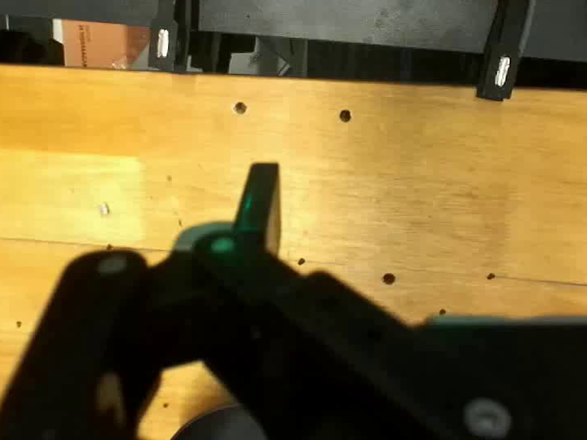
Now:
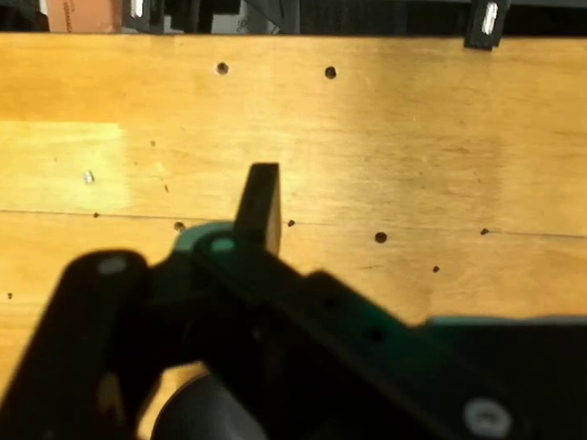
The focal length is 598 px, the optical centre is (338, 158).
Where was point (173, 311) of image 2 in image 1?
on the gripper
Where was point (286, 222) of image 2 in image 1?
[296, 258]
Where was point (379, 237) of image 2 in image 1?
[387, 278]
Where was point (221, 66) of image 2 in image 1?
[239, 105]
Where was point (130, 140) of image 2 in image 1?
[147, 174]
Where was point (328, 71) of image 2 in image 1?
[343, 114]
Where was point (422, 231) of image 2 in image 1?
[430, 273]
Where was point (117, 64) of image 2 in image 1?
[138, 100]
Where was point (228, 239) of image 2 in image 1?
on the gripper
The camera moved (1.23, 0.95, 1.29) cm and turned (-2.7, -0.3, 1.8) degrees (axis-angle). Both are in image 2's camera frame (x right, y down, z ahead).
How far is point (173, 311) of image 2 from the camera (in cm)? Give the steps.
In image 1: it moves with the camera, so can't triangulate
Depth ≈ 11.2 cm
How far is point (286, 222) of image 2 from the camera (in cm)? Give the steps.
In image 1: (296, 258)
Lens distortion: small
Without the rotation = (296, 258) rotated by (2.7, 0.3, -1.8) degrees = (302, 230)
Parallax in x = 302 - 286 = 16 px
Pixels from centre = 302 - 338 = -36 px
Depth = (focal length × move right - pixels from centre × move ahead) / parallax = (598 × 1.23 - (-36) × 1.29) / 16 = (735.54 - (-46.44)) / 16 = 781.98 / 16 = 48.9 cm
